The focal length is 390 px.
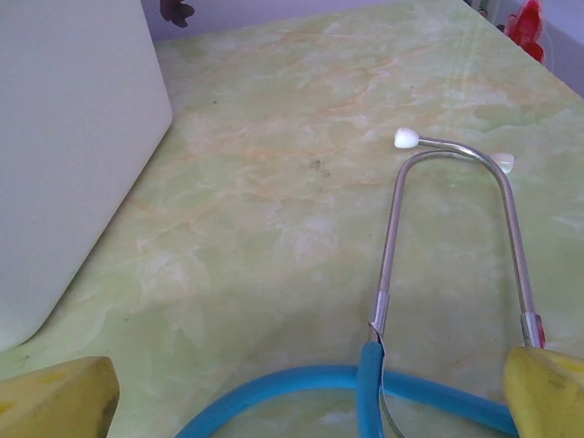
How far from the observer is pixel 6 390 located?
0.075 meters

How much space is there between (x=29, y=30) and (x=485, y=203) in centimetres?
22.1

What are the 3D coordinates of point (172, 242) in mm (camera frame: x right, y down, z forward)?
(-64, 13, 211)

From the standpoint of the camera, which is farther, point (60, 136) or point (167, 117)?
point (167, 117)

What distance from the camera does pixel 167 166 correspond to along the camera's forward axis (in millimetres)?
253

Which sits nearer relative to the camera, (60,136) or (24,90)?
(24,90)

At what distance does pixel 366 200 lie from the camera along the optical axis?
0.215m

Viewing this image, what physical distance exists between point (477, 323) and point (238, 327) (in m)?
0.104

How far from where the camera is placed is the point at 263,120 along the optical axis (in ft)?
0.905

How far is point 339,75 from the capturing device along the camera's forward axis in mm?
305

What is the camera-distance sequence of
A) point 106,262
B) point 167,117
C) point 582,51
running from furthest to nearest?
point 582,51 > point 167,117 > point 106,262

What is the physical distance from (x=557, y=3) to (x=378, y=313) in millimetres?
350

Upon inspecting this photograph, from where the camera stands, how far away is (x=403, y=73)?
0.979ft

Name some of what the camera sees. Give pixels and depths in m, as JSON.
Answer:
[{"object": "stethoscope", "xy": [371, 388], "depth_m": 0.136}]

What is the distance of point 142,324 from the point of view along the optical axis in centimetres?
18.0

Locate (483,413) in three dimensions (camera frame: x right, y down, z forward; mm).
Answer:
(68, 69, 134)

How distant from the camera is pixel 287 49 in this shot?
34.3cm

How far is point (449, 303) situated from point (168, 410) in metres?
0.126
